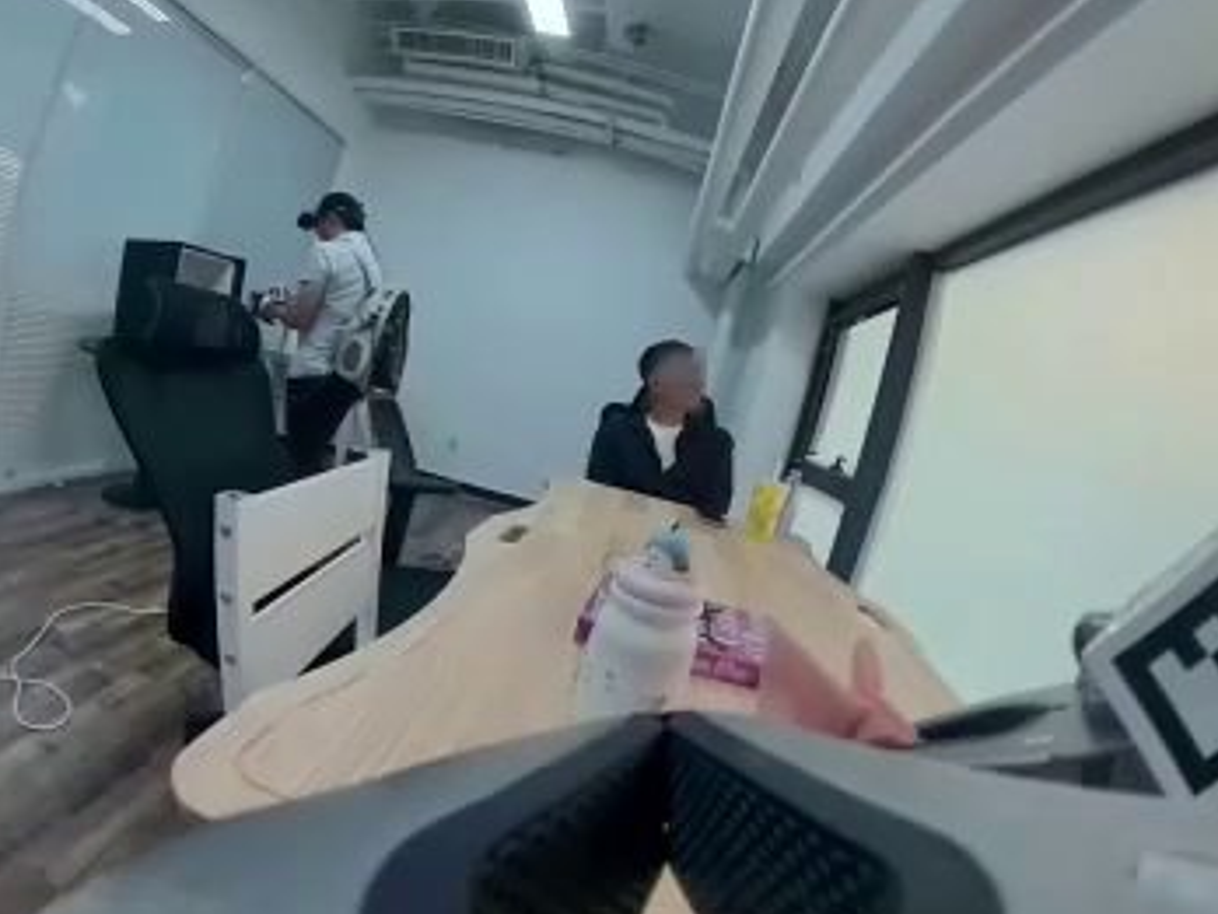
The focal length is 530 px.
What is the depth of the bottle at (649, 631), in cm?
35.3
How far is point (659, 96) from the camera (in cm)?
302.4
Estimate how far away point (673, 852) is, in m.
0.097
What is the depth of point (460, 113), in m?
3.277
